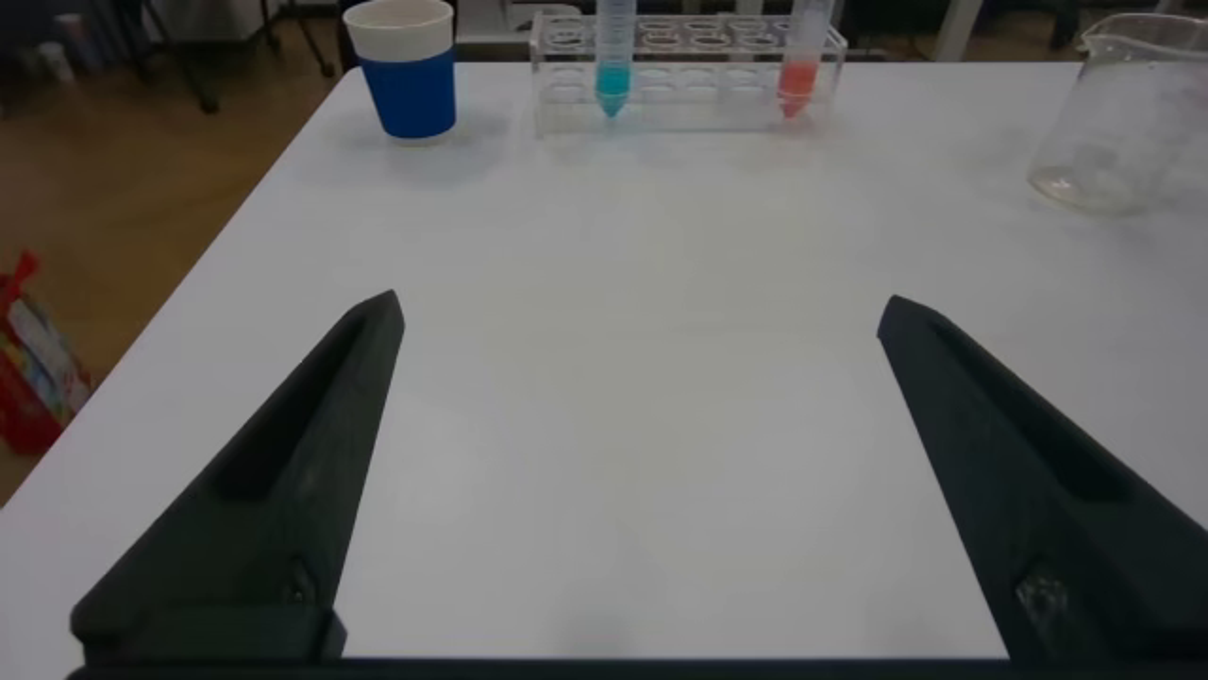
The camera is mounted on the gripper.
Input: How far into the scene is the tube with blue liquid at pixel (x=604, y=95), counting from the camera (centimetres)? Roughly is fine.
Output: 48 cm
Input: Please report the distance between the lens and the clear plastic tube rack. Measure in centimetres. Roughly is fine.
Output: 52 cm
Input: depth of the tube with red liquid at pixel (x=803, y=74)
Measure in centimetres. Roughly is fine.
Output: 47 cm
